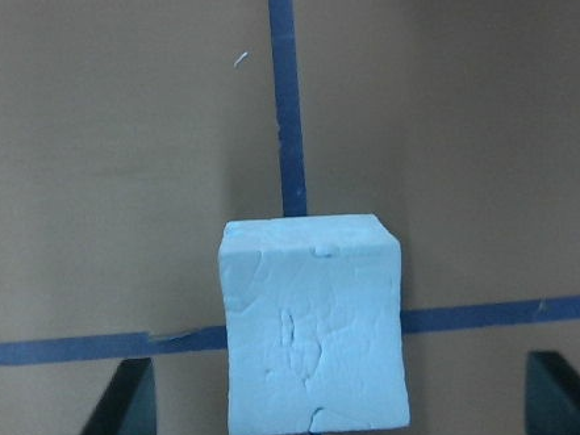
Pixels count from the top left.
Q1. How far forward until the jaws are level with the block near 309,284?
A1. 35 millimeters.

